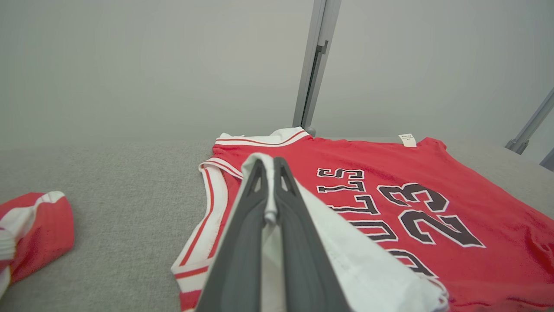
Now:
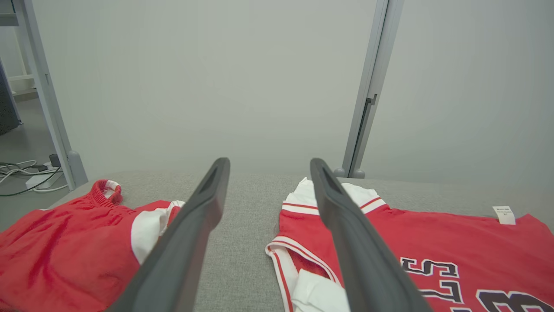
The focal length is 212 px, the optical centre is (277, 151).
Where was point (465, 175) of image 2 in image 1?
[408, 127]
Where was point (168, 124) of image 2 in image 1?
[65, 83]
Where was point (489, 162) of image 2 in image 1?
[430, 114]
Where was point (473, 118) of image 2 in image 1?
[420, 69]
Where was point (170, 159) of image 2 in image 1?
[79, 129]
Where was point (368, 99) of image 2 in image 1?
[318, 46]
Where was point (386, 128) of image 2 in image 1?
[337, 80]
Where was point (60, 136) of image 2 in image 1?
out of view
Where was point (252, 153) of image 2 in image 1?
[188, 115]
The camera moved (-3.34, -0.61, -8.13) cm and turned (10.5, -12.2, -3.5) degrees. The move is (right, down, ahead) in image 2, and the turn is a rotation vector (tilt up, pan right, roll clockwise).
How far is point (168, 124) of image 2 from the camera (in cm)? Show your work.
Same point in image 1: (65, 83)
Lens distortion: too large to triangulate
Estimated depth ~ 69.9 cm
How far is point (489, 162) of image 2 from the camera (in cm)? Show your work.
Same point in image 1: (430, 114)
Lens distortion: too large to triangulate
Estimated depth ~ 72.9 cm
